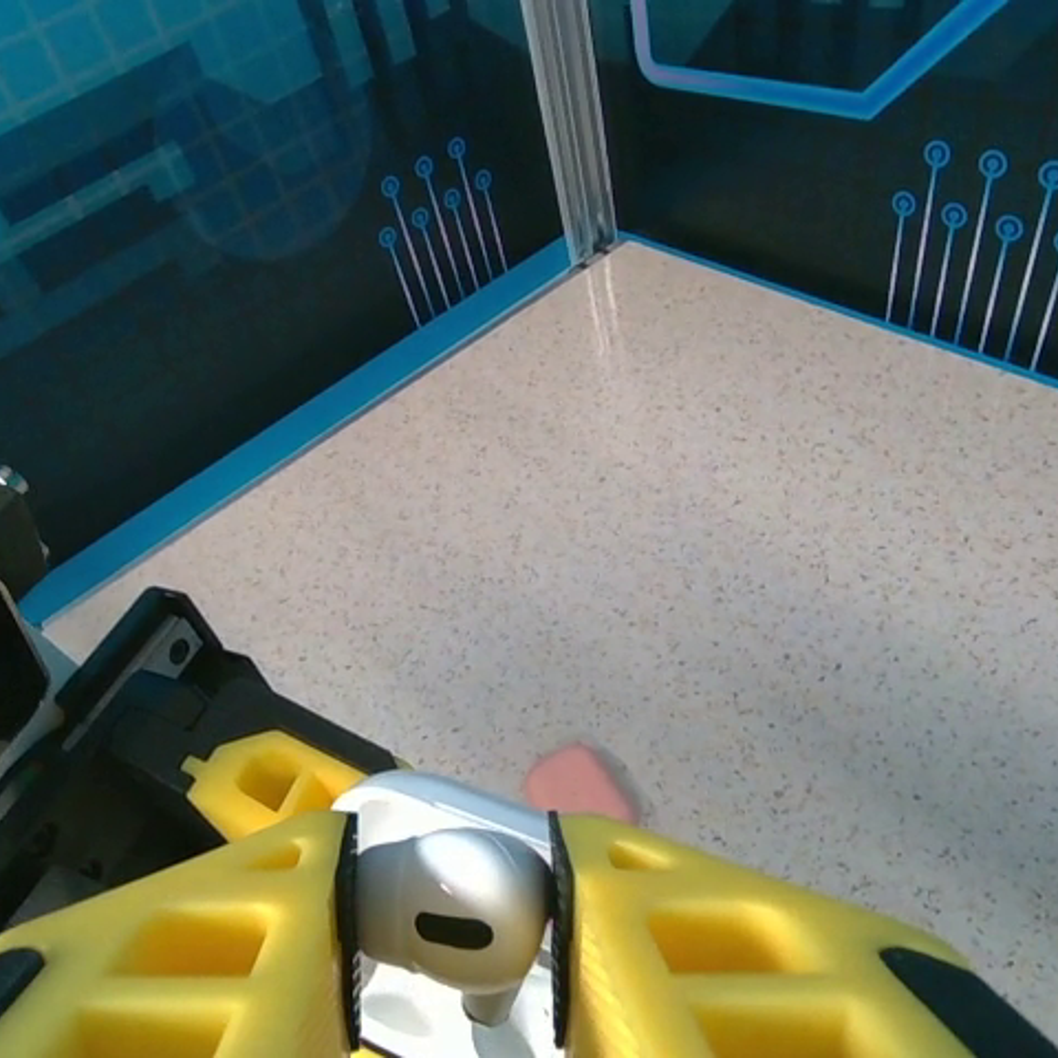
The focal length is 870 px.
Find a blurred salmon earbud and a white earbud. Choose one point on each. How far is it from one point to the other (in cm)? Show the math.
Blurred salmon earbud: pixel (578, 776), depth ≈ 44.6 cm
White earbud: pixel (444, 900), depth ≈ 8.1 cm
Gap in the image plane ≈ 11.4 cm
Depth gap = 44.6 - 8.1 = 36.5 cm
Total distance = sqrt(gap in the image plane^2 + depth gap^2) = sqrt(11.4^2 + 36.5^2) = 38.2 cm
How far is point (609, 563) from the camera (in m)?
0.565
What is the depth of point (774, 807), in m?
0.428
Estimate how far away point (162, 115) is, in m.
0.621
